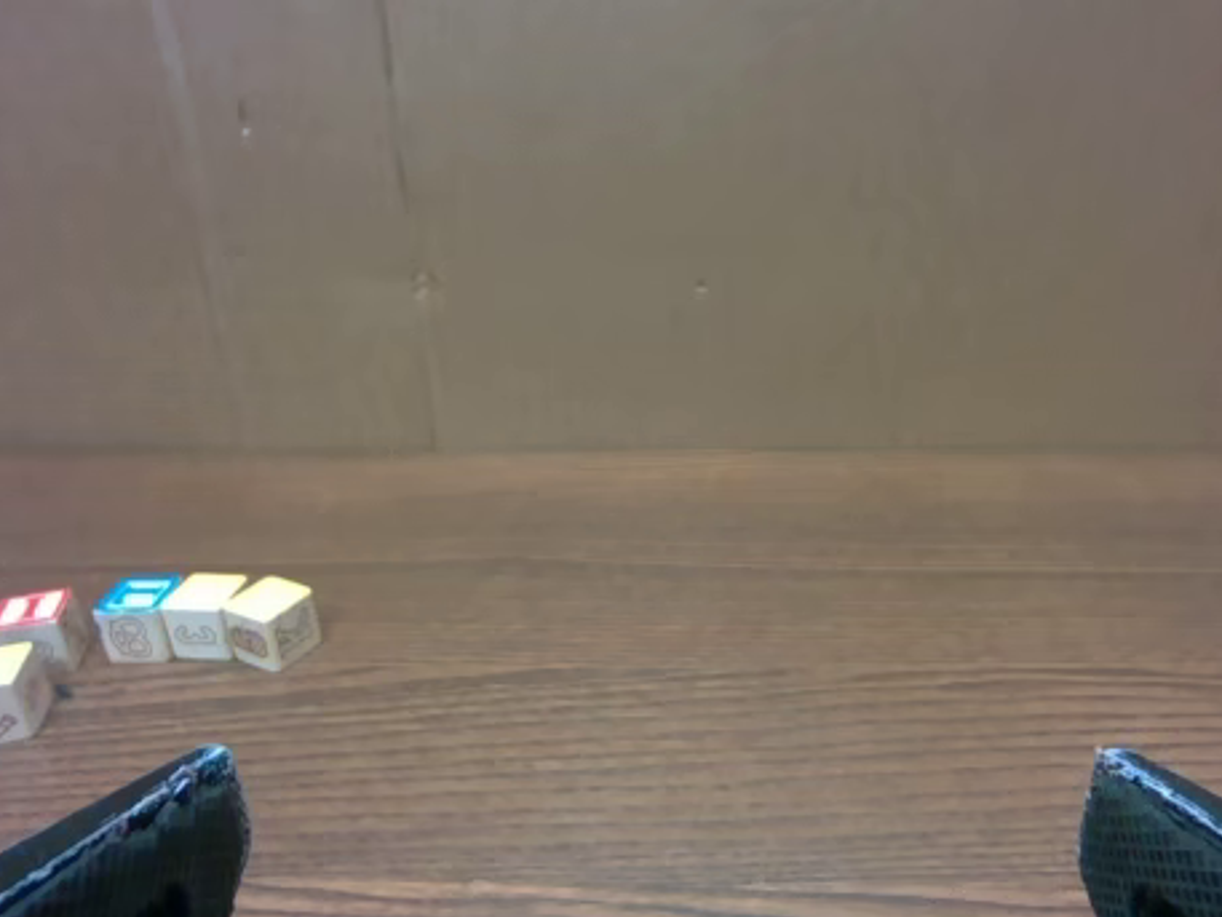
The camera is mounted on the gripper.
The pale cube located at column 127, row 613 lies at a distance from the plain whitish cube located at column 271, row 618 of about 7 centimetres.
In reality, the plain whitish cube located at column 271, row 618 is 4 centimetres wide.
